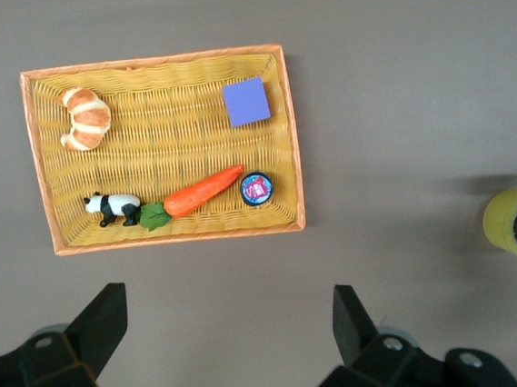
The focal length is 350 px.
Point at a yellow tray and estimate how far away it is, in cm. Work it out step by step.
Pixel: (167, 151)
Edge pixels: (35, 165), (297, 135)
Span in pixels = sqrt((297 - 35)^2 + (165 - 135)^2) = 264 px
Physical span ≈ 39.8 cm
Depth = focal length * physical span / span in pixels = 350 * 39.8 / 264 = 52.8 cm
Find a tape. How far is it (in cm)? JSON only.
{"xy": [514, 222], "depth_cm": 60.6}
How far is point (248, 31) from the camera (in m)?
0.57
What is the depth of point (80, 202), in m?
0.58
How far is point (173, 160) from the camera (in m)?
0.59
